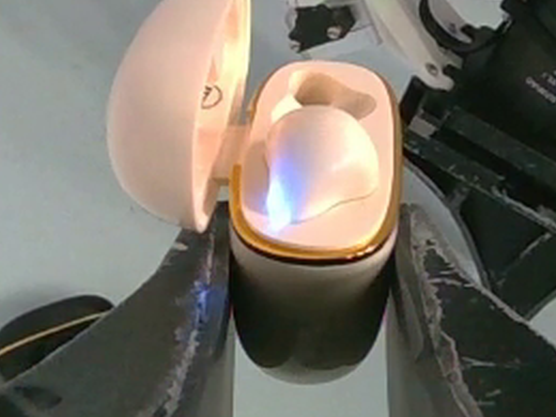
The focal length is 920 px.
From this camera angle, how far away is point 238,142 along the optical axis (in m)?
0.125

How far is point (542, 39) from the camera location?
0.335m

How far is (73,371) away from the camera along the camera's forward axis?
3.43 inches

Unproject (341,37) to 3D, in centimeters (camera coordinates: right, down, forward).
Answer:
(2.6, -7.0, 36.8)

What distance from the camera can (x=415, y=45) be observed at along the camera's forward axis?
1.176 ft

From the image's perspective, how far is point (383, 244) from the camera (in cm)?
12.1

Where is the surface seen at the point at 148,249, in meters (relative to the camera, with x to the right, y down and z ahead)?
(-0.059, 0.017, 0.431)

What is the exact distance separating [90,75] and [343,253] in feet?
1.245

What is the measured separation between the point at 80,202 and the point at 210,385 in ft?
1.170

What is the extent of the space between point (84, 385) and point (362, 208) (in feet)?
0.159

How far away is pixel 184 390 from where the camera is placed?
0.083 meters

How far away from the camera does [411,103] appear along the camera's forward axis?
1.208 ft

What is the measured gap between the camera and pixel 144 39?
12.3 cm

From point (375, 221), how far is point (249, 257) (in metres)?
0.017

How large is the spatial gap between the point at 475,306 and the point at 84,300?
0.312 metres

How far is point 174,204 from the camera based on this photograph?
0.397 feet

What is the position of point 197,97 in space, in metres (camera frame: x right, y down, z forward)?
(-0.010, -0.014, 0.117)
